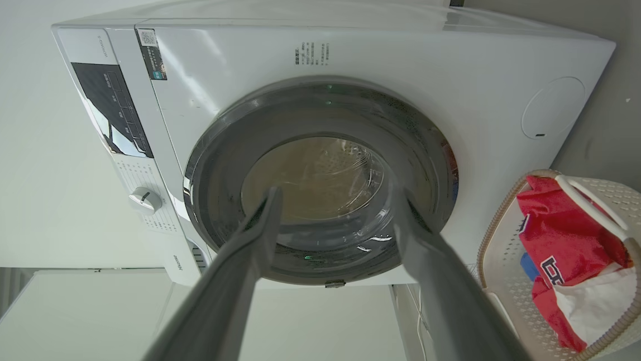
Between the point at x=586, y=76 and the point at x=153, y=320, what's closest to the camera? point at x=586, y=76
does the point at x=53, y=224 sit closer to the lens than the point at x=121, y=37 does
Answer yes or no. No
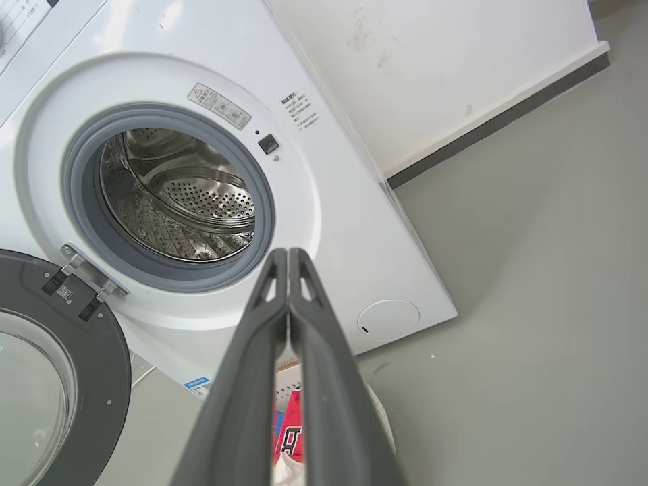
Between the point at x=600, y=455 and the point at x=488, y=36, what's closest to the camera? point at x=600, y=455
does the point at x=640, y=78 sit closer to the lens than the point at x=5, y=381 does
Answer yes or no. No
